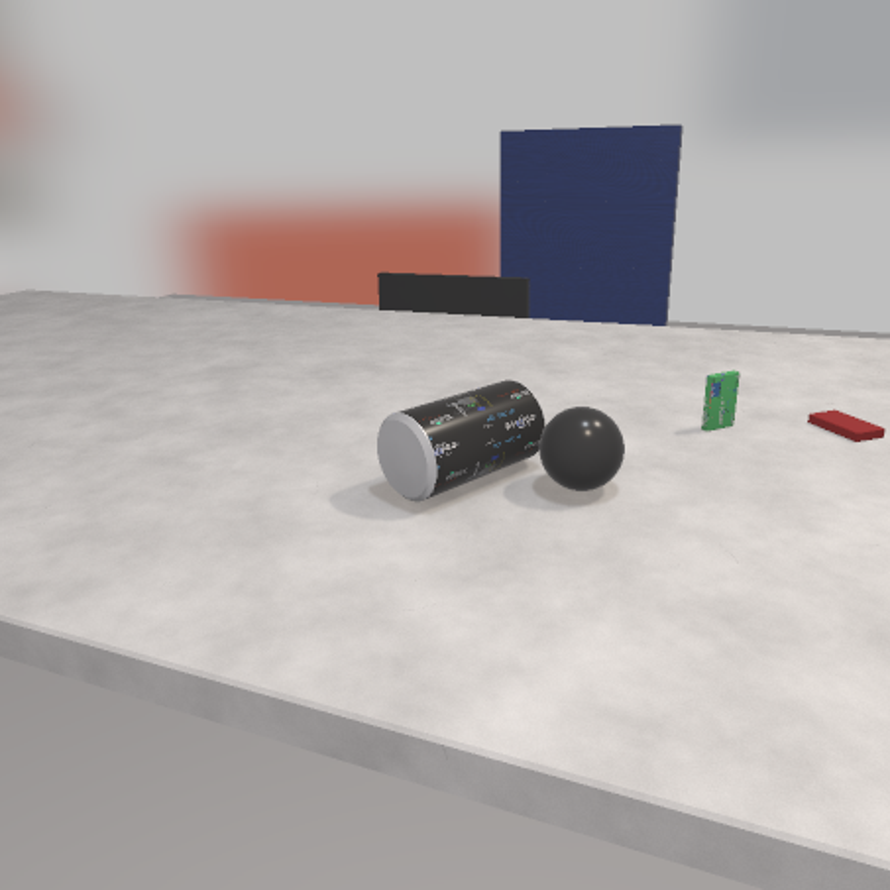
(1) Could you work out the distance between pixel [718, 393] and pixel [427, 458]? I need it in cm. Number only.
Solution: 29.5
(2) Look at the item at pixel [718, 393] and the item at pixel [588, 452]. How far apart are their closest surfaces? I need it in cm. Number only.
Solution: 14.1
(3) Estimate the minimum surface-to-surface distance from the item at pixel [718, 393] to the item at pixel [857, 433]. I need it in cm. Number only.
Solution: 7.0
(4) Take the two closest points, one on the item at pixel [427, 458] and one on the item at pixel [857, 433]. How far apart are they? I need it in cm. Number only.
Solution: 26.8
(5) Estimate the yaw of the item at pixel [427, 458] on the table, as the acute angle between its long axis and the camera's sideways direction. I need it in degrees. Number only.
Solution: 42
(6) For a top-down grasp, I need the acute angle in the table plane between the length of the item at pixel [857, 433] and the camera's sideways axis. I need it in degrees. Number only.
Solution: 72
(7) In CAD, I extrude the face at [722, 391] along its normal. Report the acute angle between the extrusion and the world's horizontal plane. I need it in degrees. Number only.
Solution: 0
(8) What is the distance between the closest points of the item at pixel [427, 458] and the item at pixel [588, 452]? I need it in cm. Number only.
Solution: 1.1
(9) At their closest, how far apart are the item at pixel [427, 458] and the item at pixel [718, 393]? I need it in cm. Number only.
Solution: 16.8
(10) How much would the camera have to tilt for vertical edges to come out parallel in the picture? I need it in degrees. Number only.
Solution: 21
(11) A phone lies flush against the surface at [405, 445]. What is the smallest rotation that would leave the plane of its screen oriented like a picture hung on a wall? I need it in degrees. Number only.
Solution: 0
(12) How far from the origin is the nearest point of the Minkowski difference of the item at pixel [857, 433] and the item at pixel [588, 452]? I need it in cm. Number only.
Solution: 23.0
